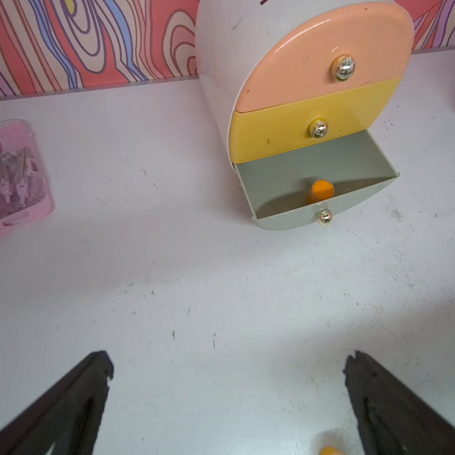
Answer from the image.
Give me the in-plane correction for aiming the gripper at the yellow drawer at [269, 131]. 5.1 centimetres right and 4.1 centimetres up.
How far forward must the end effector still travel before its fingertips come level with the yellow drawer? 25.5 centimetres.
